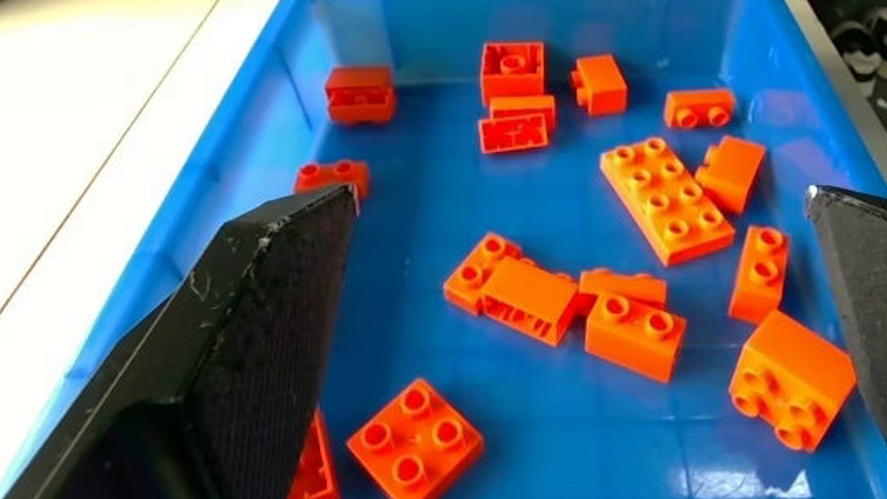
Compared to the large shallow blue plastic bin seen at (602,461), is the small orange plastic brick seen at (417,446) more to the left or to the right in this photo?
left
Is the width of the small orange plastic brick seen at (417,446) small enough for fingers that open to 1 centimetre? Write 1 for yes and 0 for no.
0
